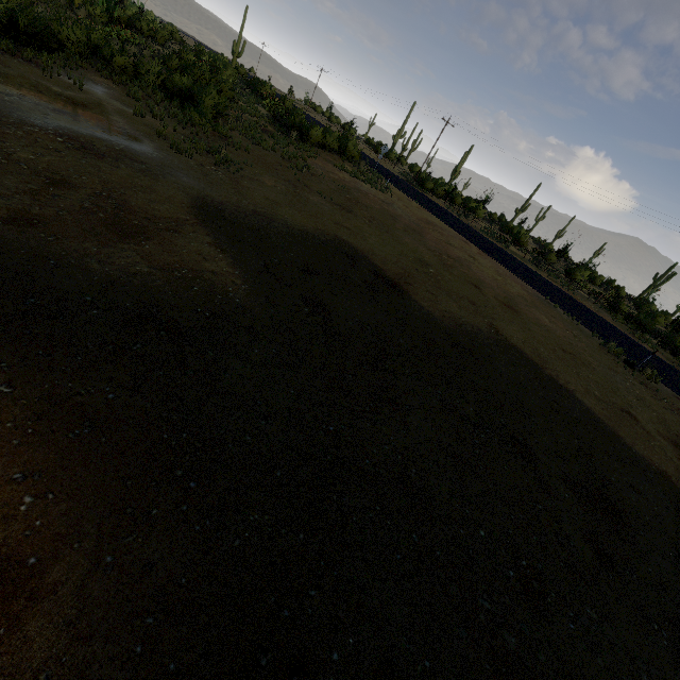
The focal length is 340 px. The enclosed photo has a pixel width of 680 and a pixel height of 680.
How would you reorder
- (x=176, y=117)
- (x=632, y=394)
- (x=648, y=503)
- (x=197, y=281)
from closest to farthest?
1. (x=197, y=281)
2. (x=648, y=503)
3. (x=632, y=394)
4. (x=176, y=117)

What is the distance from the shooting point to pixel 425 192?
41.1m

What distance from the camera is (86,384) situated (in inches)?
138

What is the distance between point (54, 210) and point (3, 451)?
4.80m

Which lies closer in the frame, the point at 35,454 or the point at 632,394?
the point at 35,454

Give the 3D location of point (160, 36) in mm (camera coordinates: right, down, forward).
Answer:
(-20569, -34851, 39062)

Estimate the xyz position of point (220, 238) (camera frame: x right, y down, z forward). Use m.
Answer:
(-2.66, -2.25, 7.55)

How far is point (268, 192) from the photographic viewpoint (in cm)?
1244

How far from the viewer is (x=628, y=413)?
10.7m

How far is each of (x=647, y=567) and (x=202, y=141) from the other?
1726 centimetres

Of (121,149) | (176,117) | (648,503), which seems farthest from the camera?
(176,117)

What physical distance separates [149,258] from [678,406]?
63.9 ft

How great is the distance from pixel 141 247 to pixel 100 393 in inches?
137

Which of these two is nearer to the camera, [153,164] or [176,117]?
[153,164]

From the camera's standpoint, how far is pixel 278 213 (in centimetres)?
1104

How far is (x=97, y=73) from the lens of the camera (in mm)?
15625

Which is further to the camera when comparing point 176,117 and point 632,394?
point 176,117

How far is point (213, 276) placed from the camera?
618cm

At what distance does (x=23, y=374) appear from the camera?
3301 mm

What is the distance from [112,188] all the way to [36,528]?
720 centimetres

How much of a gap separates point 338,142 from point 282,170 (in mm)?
13303

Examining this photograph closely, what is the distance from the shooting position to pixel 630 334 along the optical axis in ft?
82.6

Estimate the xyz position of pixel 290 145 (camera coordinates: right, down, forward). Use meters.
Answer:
(-3.48, -13.74, 23.95)
